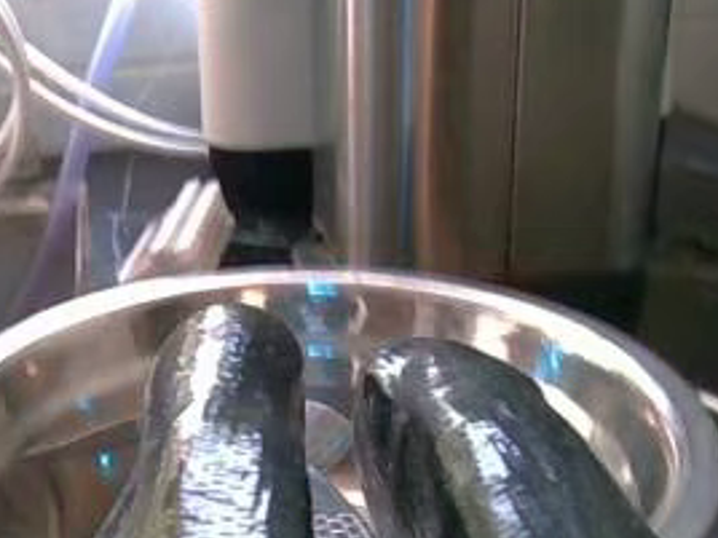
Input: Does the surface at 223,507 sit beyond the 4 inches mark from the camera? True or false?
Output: False
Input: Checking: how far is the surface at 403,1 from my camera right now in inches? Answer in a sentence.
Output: The surface at 403,1 lies at roughly 13.9 inches from the camera.
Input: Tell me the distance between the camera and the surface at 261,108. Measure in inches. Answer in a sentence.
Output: The depth of the surface at 261,108 is 18.9 inches.
